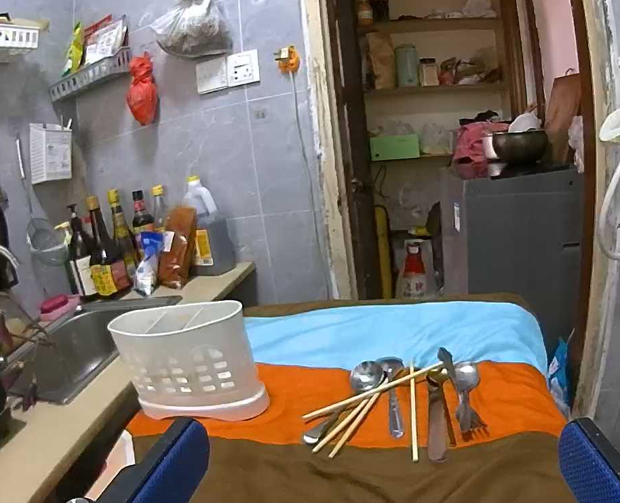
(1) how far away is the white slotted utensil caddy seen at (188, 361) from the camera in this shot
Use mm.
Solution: 446 mm
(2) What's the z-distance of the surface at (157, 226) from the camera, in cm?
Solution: 112.5 cm
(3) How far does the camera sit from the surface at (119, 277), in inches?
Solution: 39.6 in
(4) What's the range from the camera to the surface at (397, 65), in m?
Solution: 2.080 m
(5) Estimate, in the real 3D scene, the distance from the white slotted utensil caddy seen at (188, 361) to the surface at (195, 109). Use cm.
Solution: 79.2 cm
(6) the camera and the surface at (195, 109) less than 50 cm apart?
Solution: no
